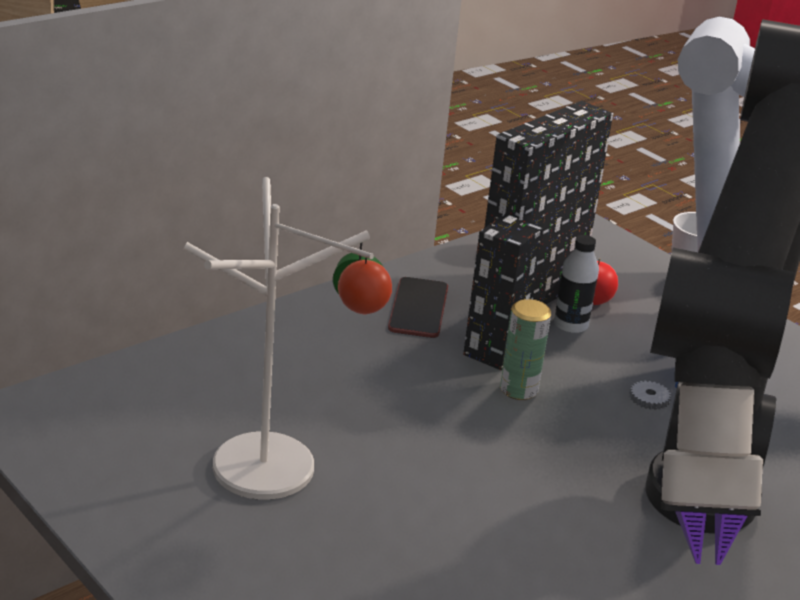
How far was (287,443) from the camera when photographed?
67.77 inches

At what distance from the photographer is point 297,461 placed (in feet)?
5.550

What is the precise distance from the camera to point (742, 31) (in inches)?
74.74

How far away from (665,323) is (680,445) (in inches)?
4.81

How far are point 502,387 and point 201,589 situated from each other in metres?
0.555

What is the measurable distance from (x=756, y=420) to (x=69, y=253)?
3.748ft

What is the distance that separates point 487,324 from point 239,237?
0.673 metres

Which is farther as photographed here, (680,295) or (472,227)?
(472,227)

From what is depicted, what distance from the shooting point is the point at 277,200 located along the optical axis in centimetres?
244.7

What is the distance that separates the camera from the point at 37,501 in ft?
5.271

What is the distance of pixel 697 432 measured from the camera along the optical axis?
129.9 cm

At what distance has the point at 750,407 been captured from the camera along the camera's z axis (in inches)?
51.42

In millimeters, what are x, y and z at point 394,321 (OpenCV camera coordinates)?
(-8, 32, 2005)

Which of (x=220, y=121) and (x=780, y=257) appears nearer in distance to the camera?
(x=780, y=257)

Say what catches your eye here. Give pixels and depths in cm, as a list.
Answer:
- can [525,349]: 182.7 cm
- gear [650,395]: 189.2 cm

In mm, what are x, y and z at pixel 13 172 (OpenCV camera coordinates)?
(-584, -193, 2068)

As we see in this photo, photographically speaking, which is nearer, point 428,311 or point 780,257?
point 780,257

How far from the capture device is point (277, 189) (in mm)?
2435
